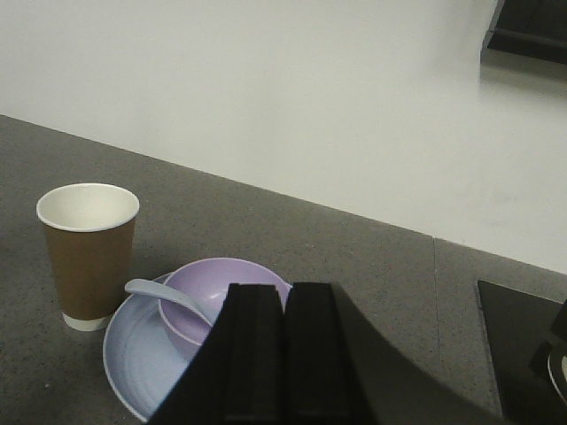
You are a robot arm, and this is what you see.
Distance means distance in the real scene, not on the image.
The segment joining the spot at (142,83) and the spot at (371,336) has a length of 31.3 inches.
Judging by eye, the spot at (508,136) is 26.0 inches from the camera.
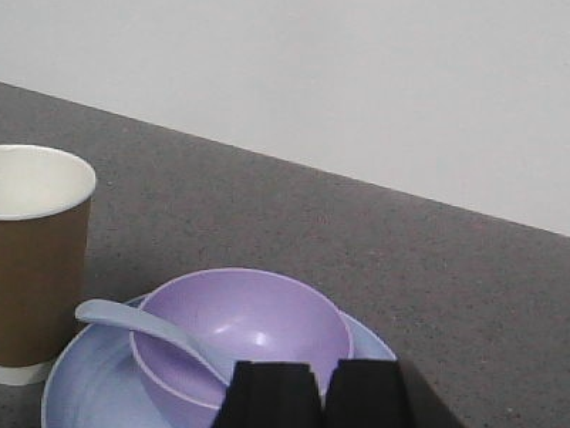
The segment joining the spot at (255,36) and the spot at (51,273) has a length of 16.2 inches.
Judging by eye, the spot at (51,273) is 16.6 inches from the camera.
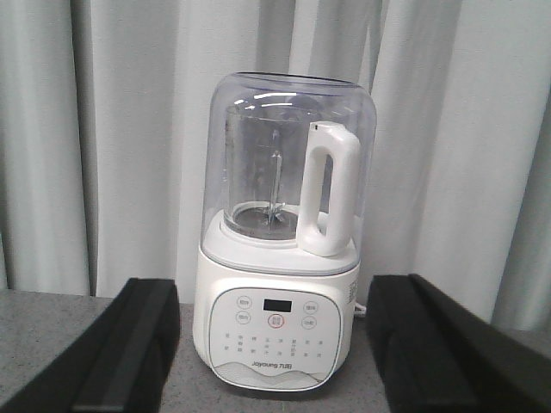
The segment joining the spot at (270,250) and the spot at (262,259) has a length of 0.8 inches.
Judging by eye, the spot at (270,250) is 19.4 inches from the camera.
